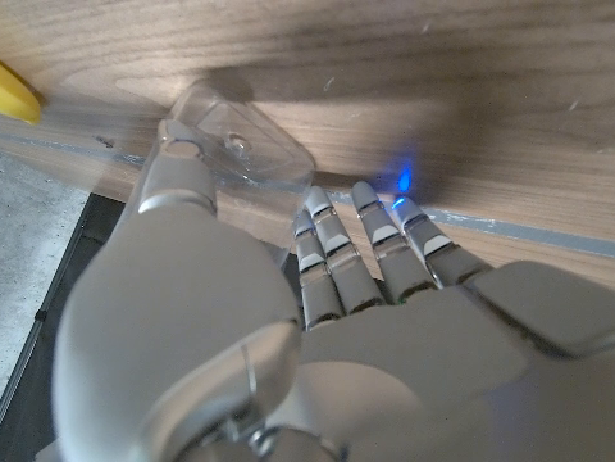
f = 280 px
From the viewpoint of this photo, pixel (203, 379) is 47 mm away.
The distance from pixel (290, 96) to pixel (518, 203) is 122 mm.
Weighing pixel (68, 202) against pixel (518, 203) for camera distance, the nearer is pixel (518, 203).
Pixel (36, 90) sits deeper in the scene than pixel (290, 96), by 81 mm.
Between pixel (36, 90) and pixel (203, 379), the distance is 269 mm.
Measured from the camera, pixel (335, 170) is 167 mm away.
